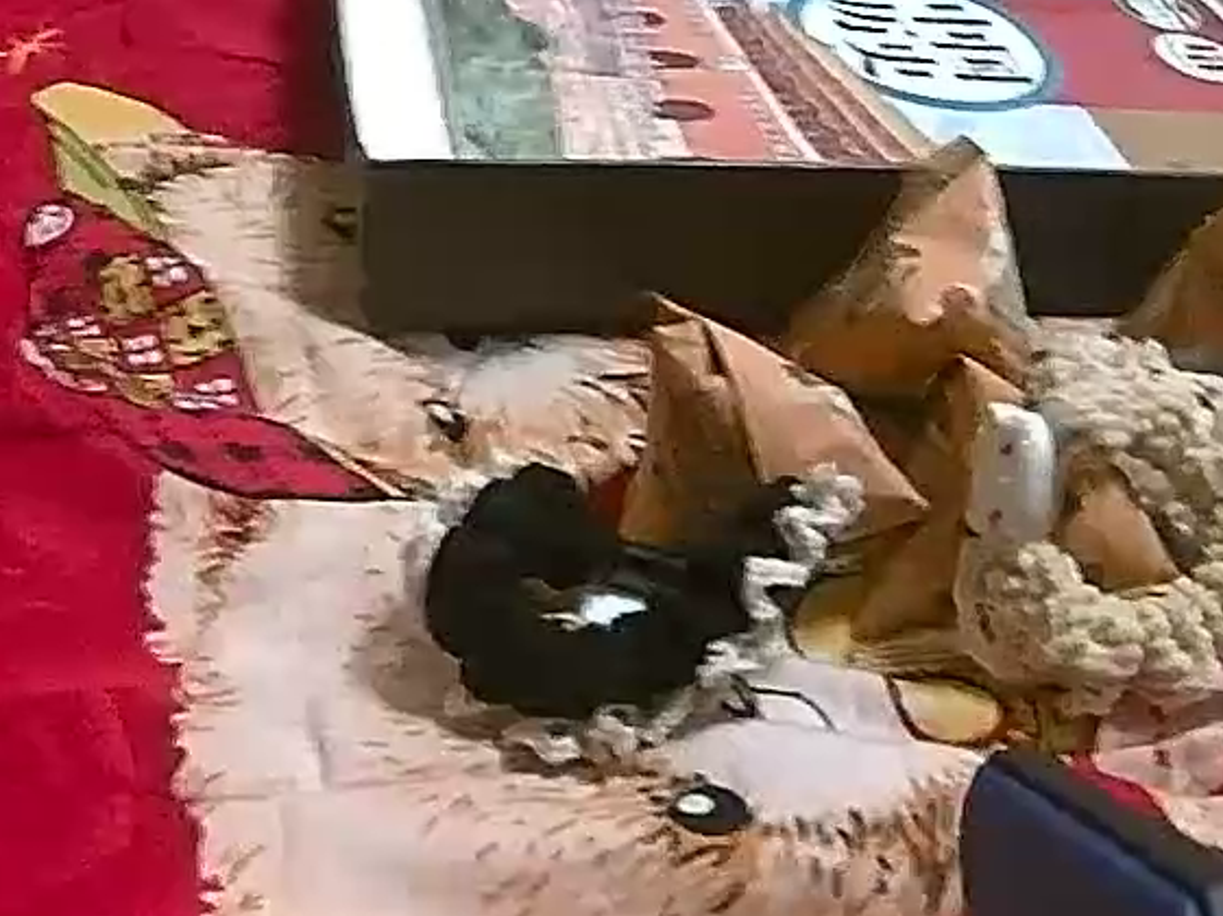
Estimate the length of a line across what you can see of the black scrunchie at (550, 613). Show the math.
True span ≈ 4.9 cm
Edges: (427, 580), (746, 609)
Span in pixels = √((746 − 427)² + (609 − 580)²) = 320 px
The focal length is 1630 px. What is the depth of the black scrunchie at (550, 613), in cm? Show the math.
Distance from the camera = focal length × true span ÷ span in pixels = 1630 × 4.9 ÷ 320 = 25.0 cm
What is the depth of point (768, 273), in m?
0.34
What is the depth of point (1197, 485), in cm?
26.5
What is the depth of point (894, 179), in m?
0.33
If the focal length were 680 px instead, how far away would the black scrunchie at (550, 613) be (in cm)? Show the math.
Distance from the camera = focal length × true span ÷ span in pixels = 680 × 4.9 ÷ 320 = 10.4 cm
